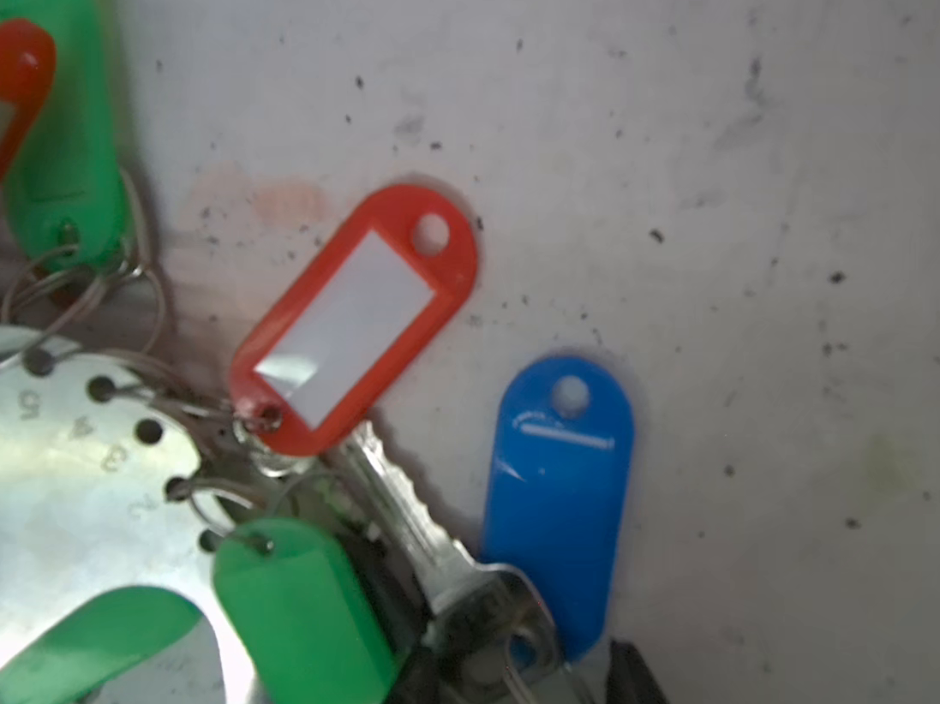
Would the gripper come within 5 centimeters of the blue-tagged key near (564, 440) if it went straight ahead? Yes or no? Yes.
Does the blue-tagged key near (564, 440) need to move down or up in the image so that it reaches the metal key near (483, 601)? Down.
Would the fingertips go beyond being level with the blue-tagged key near (564, 440) if the gripper moved 3 centimeters the way it points? Yes or no? Yes.
